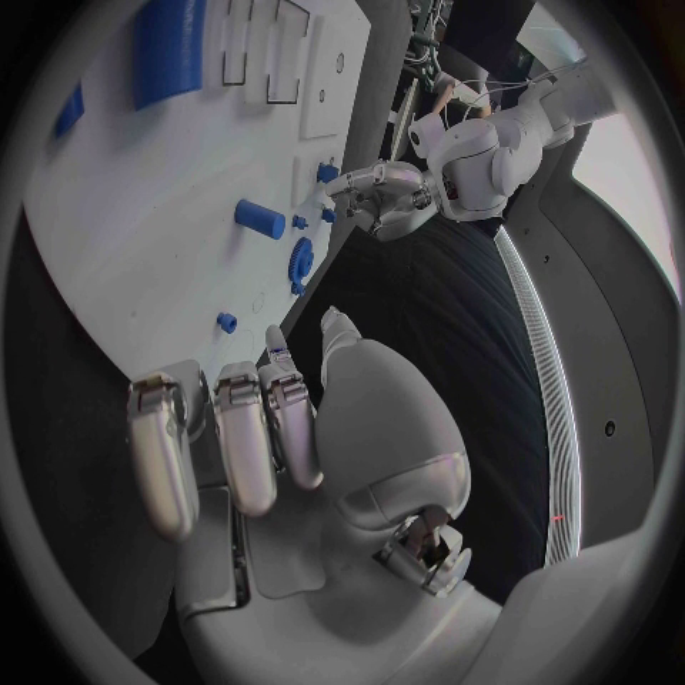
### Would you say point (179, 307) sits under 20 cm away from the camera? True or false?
True.

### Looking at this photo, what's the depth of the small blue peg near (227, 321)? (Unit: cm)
~14.9 cm.

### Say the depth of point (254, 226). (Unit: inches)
~5.0 in.

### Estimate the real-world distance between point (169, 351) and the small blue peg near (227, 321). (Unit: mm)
~54 mm.

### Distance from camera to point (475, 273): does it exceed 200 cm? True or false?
False.

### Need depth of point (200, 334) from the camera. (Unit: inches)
~5.3 in.

